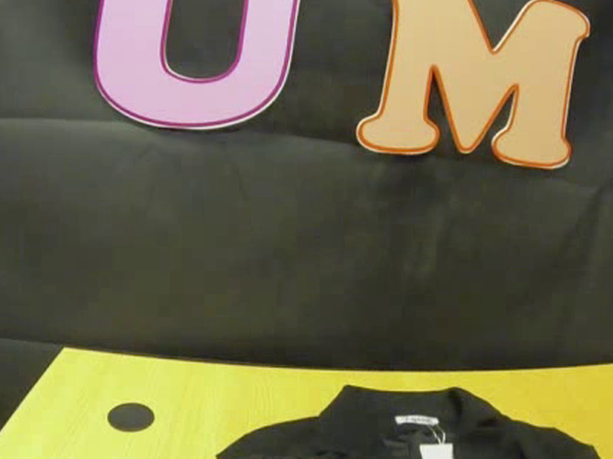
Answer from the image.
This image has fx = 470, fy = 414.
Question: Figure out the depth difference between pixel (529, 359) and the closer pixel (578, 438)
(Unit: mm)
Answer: 259 mm

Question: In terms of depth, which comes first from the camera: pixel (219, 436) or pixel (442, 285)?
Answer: pixel (219, 436)

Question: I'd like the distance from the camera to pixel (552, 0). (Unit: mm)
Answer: 529 mm

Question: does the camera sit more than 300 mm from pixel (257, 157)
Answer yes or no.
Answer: yes

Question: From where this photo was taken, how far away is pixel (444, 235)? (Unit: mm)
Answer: 628 mm

